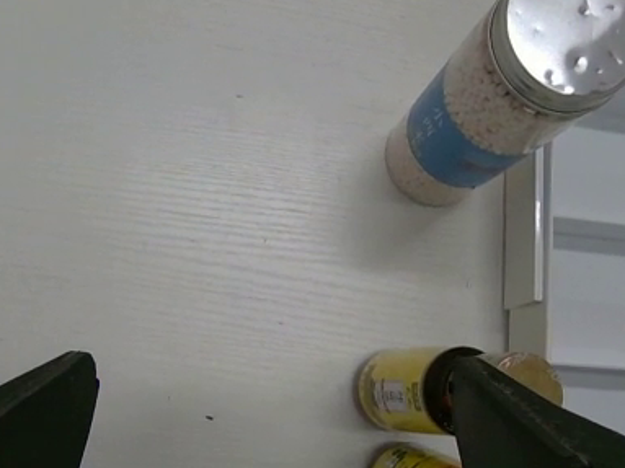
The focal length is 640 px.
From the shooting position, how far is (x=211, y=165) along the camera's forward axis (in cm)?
36.6

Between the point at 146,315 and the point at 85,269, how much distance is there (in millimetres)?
41

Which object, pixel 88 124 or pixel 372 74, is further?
pixel 372 74

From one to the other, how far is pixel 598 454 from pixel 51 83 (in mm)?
349

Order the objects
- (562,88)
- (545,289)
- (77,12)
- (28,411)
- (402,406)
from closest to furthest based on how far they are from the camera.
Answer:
(28,411) → (562,88) → (402,406) → (545,289) → (77,12)

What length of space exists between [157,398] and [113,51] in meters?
0.197

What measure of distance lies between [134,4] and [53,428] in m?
0.313

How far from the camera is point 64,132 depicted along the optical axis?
1.164 feet

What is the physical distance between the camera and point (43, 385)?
118mm

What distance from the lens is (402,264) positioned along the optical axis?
373mm

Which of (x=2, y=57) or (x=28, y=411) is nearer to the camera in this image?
(x=28, y=411)

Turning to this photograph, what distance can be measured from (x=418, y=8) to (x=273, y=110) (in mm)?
116

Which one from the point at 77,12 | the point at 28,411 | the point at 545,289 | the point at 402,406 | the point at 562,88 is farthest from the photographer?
the point at 77,12

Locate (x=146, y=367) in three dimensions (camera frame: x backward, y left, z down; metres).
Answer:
(-0.334, 0.089, 0.071)

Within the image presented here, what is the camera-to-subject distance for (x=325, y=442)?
0.342m

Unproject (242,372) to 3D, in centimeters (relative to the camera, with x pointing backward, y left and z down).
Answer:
(-34.2, 3.8, 7.6)

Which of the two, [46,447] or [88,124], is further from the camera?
[88,124]

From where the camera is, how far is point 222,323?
34.7 cm

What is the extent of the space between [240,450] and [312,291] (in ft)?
0.315

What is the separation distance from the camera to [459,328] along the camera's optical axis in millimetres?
371

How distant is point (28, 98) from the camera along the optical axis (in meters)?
0.356

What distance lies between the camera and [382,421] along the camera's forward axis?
12.49 inches

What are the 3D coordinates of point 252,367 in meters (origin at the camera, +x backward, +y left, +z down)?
(-0.344, 0.033, 0.073)
